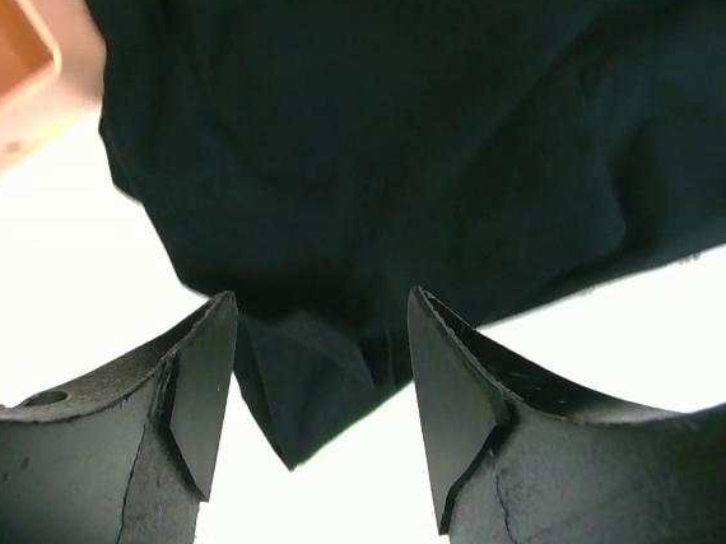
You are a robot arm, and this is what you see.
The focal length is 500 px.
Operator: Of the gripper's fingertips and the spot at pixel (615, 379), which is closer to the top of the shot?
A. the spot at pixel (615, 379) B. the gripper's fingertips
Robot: B.
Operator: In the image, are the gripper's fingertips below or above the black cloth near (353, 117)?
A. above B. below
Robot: B.
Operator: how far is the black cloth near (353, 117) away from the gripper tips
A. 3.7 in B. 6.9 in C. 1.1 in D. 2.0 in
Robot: A.
